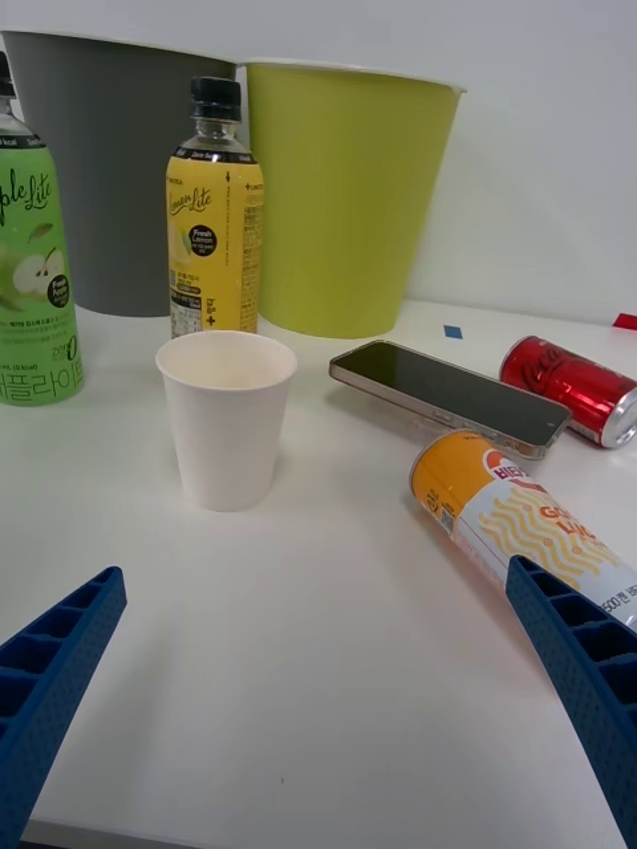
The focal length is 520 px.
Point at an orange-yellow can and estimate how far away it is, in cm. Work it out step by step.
Position in the image: (481, 499)
Edge pixels: (493, 579), (559, 506)
Apparent size = √((559 − 493)² + (579 − 506)²) = 98 px
Real size ≈ 4.5 cm
Depth = focal length × real size / apparent size = 520 × 4.5 / 98 = 23.9 cm
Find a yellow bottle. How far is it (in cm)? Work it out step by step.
Position in the image: (212, 195)
Edge pixels: (168, 208), (262, 205)
Apparent size = √((262 − 168)² + (208 − 205)²) = 94 px
Real size ≈ 6.1 cm
Depth = focal length × real size / apparent size = 520 × 6.1 / 94 = 33.7 cm
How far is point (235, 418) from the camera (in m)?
0.248
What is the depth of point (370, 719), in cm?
19.8
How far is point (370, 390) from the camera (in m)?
0.365
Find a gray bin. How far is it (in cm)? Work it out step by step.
Position in the image: (112, 130)
Edge pixels: (81, 305), (120, 42)
Apparent size = √((120 − 81)² + (305 − 42)²) = 266 px
Real size ≈ 23.3 cm
Depth = focal length × real size / apparent size = 520 × 23.3 / 266 = 45.5 cm
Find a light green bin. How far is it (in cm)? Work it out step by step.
Position in the image: (351, 181)
Edge pixels: (331, 336), (355, 69)
Apparent size = √((355 − 331)² + (336 − 69)²) = 268 px
Real size ≈ 22.6 cm
Depth = focal length × real size / apparent size = 520 × 22.6 / 268 = 43.9 cm
